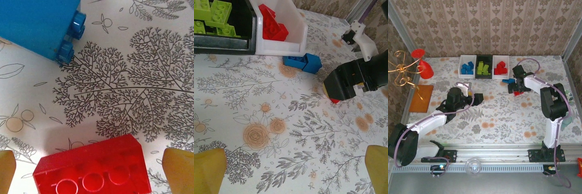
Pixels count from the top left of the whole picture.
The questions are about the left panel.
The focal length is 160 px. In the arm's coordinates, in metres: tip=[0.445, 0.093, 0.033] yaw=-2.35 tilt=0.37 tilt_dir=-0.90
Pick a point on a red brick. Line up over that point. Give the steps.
Red brick: pixel (94, 169)
Spot straight below the gripper: (89, 156)
Offset right in the image ≈ 0.003 m
Offset up in the image ≈ -0.006 m
Image right, in the arm's axes = (cos(yaw), sin(yaw)) = (cos(-2.35), sin(-2.35)) = (-0.703, -0.711)
Image up, in the arm's axes = (-sin(yaw), cos(yaw)) = (0.711, -0.703)
Move = offset right * image right + offset up * image up = 0.003 * (-0.703, -0.711) + (-0.006) * (0.711, -0.703) = (-0.006, 0.002) m
New position = tip + move = (0.445, 0.093) + (-0.006, 0.002) = (0.439, 0.095) m
Length of the move = sqrt((-0.006)^2 + 0.002^2) = 0.006 m
Lined up to begin with (within 0.02 m)? 0.006 < 0.02, so yes
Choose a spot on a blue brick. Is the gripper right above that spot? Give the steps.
Blue brick: pixel (29, 22)
Spot straight below the gripper: (89, 156)
Offset right in the image ≈ -0.027 m
Offset up in the image ≈ 0.072 m
Image right, in the arm's axes = (cos(yaw), sin(yaw)) = (cos(-2.35), sin(-2.35)) = (-0.703, -0.711)
Image up, in the arm's axes = (-sin(yaw), cos(yaw)) = (0.711, -0.703)
Move = offset right * image right + offset up * image up = -0.027 * (-0.703, -0.711) + 0.072 * (0.711, -0.703) = (0.070, -0.031) m
New position = tip + move = (0.445, 0.093) + (0.070, -0.031) = (0.515, 0.062) m
Length of the move = sqrt(0.070^2 + (-0.031)^2) = 0.077 m
Lined up (within 0.02 m)? 0.077 >= 0.02, so no
